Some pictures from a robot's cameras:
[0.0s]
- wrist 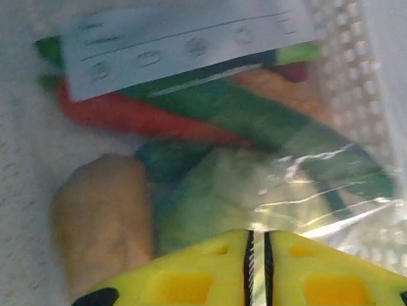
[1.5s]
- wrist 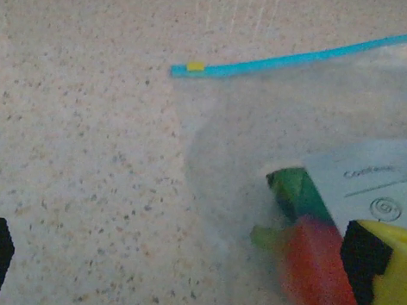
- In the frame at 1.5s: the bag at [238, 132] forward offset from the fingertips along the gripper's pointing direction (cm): 13
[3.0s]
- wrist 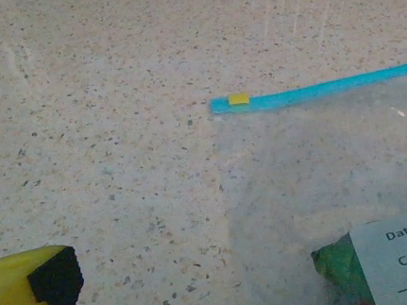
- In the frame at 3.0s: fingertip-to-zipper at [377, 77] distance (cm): 23
